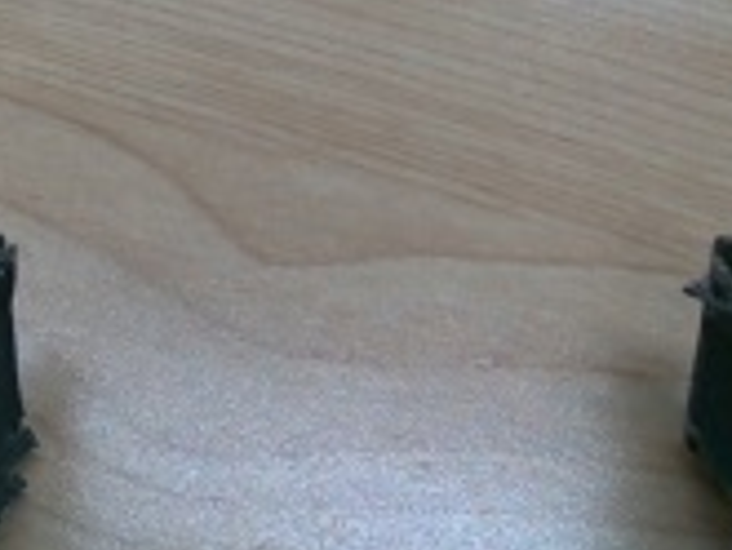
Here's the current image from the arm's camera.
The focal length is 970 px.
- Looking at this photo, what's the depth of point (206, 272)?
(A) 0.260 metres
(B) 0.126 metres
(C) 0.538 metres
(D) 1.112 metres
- B
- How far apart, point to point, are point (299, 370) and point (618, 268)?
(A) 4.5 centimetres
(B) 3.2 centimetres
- A
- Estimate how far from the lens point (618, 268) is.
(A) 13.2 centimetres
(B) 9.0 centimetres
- A
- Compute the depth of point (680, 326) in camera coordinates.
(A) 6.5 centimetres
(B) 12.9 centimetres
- B
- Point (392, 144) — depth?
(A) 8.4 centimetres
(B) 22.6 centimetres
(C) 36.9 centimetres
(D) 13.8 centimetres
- D
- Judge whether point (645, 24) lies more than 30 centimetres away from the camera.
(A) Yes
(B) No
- B
